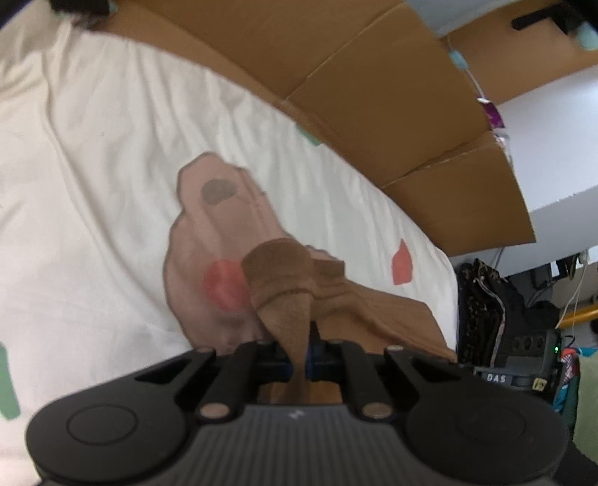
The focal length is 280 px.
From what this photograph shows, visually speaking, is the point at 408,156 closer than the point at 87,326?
No

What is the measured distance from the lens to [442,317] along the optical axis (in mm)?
426

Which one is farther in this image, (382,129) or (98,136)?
(382,129)

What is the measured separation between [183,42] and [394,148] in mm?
341

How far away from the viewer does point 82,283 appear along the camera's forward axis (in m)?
0.132

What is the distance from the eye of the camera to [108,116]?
0.526ft

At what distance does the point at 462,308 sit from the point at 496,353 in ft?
0.414

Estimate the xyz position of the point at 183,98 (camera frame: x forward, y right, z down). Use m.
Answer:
(0.214, -0.110, -0.154)

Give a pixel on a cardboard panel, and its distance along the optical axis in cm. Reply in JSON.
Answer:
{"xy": [373, 86], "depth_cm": 30.4}

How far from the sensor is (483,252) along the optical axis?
498 mm

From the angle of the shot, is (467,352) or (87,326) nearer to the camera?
(87,326)

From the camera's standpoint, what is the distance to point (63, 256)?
0.413 ft

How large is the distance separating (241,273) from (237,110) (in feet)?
0.577

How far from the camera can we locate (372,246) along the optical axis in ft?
1.155

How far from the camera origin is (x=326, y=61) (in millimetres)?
293

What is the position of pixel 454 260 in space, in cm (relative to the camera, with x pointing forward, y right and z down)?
(52.8, 33.8, 0.3)

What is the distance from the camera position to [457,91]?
0.270 m

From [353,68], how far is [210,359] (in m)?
0.365
